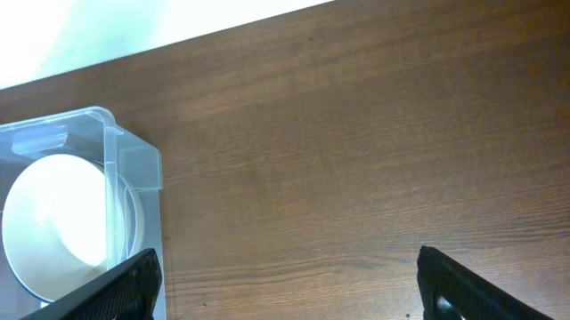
Depth-wise, along the approach, the container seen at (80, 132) lies in front of the fingers by 299 millimeters.
With the gripper as reference, the container sits to the left.
